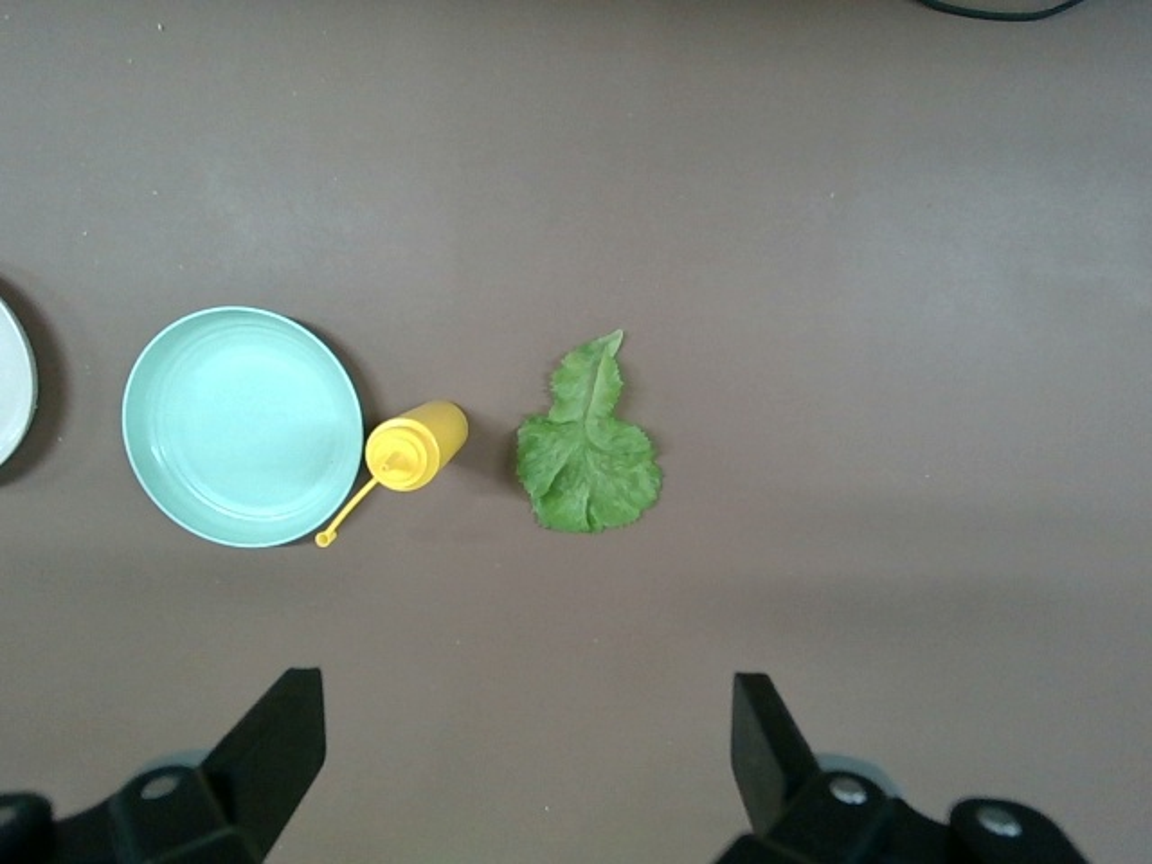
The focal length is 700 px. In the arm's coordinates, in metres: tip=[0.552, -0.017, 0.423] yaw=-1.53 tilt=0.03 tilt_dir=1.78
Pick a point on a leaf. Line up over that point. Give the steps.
Leaf: pixel (589, 476)
Where the gripper would land: (576, 447)
Gap right in the picture ≈ 0.010 m
Gap up in the picture ≈ -0.024 m
Picture right, in the arm's axes = (cos(yaw), sin(yaw)) = (cos(-1.53), sin(-1.53)) = (0.041, -0.999)
Picture up, in the arm's axes = (-sin(yaw), cos(yaw)) = (0.999, 0.041)
Move = gap right * picture right + gap up * picture up = 0.010 * (0.041, -0.999) + (-0.024) * (0.999, 0.041) = (-0.024, -0.011) m
Goal = tip + move = (0.552, -0.017) + (-0.024, -0.011) = (0.528, -0.028) m
Length of the move = sqrt((-0.024)^2 + (-0.011)^2) = 0.026 m
Lined up before moving (within 0.02 m)? 0.026 >= 0.02, so no
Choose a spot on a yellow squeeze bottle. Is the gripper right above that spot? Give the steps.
Yellow squeeze bottle: pixel (409, 445)
Where the gripper would land: (576, 447)
Gap right in the picture ≈ -0.100 m
Gap up in the picture ≈ 0.021 m
Picture right, in the arm's axes = (cos(yaw), sin(yaw)) = (cos(-1.53), sin(-1.53)) = (0.041, -0.999)
Picture up, in the arm's axes = (-sin(yaw), cos(yaw)) = (0.999, 0.041)
Move = gap right * picture right + gap up * picture up = -0.100 * (0.041, -0.999) + 0.021 * (0.999, 0.041) = (0.017, 0.101) m
Goal = tip + move = (0.552, -0.017) + (0.017, 0.101) = (0.569, 0.084) m
Length of the move = sqrt(0.017^2 + 0.101^2) = 0.102 m
Lined up (within 0.02 m)? 0.102 >= 0.02, so no
